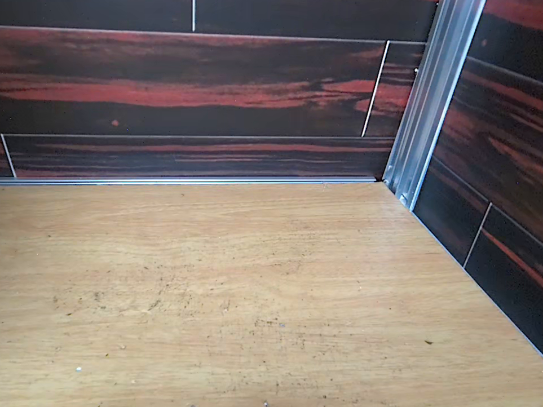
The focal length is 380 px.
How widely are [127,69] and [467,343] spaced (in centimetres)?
40.1

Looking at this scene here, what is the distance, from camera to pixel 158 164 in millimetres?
476

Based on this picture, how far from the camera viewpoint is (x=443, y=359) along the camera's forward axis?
0.921ft

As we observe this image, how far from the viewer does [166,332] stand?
10.22 inches

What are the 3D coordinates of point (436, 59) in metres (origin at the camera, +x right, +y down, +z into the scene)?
(0.181, -0.150, 0.468)

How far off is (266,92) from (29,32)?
0.262 m

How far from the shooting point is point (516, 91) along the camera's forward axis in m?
0.397

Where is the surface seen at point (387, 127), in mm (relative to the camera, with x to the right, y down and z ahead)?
(146, -91, 526)

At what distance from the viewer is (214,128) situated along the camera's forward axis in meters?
0.470

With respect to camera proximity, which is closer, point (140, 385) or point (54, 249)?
point (140, 385)

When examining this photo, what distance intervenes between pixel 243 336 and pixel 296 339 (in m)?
0.038

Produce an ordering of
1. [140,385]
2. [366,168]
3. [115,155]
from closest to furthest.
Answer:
[140,385]
[115,155]
[366,168]

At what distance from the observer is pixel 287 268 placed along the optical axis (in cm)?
34.0

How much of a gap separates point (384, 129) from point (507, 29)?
6.19 inches

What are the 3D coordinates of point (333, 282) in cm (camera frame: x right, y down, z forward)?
(5.1, 6.5, 33.5)

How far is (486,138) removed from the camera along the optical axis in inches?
16.81

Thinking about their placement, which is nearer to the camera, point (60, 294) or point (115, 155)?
point (60, 294)

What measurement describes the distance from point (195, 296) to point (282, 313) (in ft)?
0.229

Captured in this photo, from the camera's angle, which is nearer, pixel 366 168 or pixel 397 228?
pixel 397 228

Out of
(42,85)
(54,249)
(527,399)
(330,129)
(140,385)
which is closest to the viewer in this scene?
(140,385)

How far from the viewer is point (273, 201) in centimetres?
43.4

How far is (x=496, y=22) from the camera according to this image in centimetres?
42.1

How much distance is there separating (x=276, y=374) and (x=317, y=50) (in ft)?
1.113
